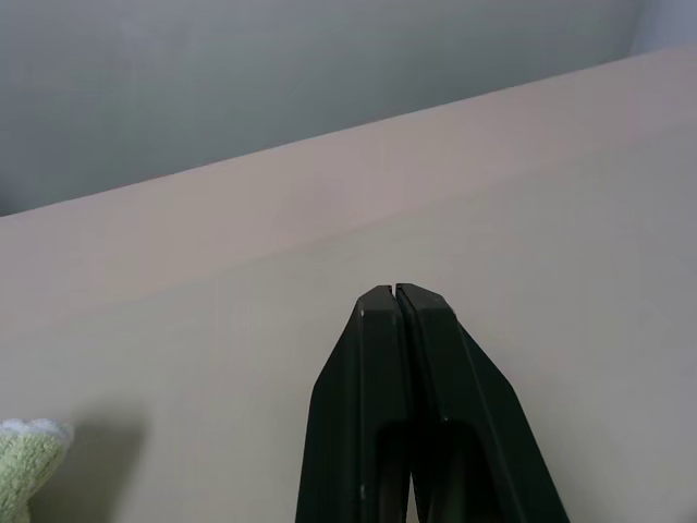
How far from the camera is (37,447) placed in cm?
14.0

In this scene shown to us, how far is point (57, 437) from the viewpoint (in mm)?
144

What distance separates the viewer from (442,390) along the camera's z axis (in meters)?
0.063

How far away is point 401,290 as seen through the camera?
0.303ft

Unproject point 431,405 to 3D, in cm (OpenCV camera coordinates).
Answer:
(1.2, 2.1, 6.3)

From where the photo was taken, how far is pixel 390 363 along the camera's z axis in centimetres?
6.6

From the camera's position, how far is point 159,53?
1.615ft

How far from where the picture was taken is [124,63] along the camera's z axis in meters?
0.488

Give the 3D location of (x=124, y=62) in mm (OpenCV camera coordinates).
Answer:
(-257, -231, 488)

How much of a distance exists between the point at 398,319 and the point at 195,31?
53.2 centimetres

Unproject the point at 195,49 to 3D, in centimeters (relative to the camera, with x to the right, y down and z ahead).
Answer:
(-18.0, -25.2, 50.0)

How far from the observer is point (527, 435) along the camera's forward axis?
61 millimetres

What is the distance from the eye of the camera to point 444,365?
2.61 inches
